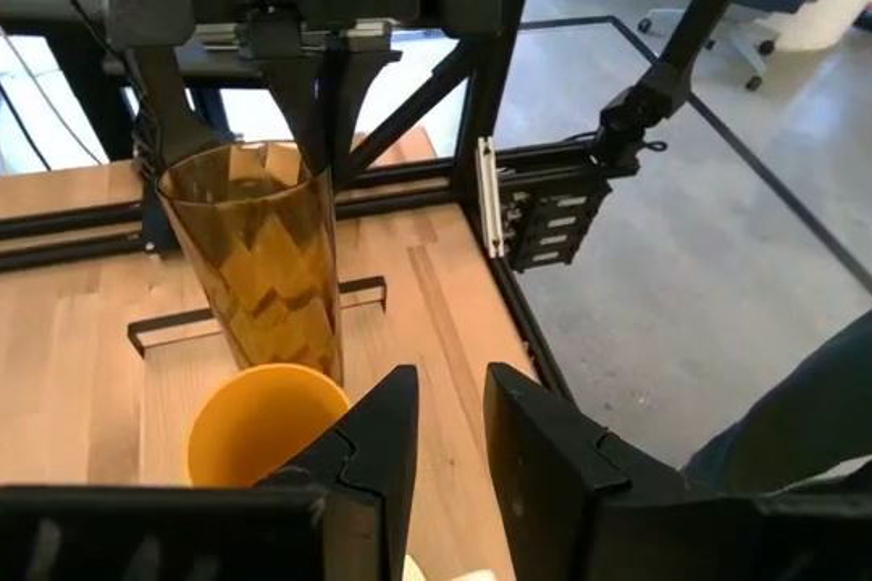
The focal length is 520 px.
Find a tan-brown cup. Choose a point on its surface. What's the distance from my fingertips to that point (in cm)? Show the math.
Where the fingertips would meet: pixel (453, 387), depth ≈ 11.0 cm
Tan-brown cup: pixel (247, 204), depth ≈ 24.6 cm
Forward = object depth − fingertip depth = 24.6 − 11.0 = 13.6 cm
Right of the fingertips ≈ -8.4 cm
Down from the fingertips ≈ -6.2 cm
Total distance = √(forward² + right² + down²) = √(13.6² + (-8.4)² + (-6.2)²) = 17.1 cm
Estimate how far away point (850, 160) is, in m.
2.106
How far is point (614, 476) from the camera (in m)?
0.062
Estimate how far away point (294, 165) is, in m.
0.291
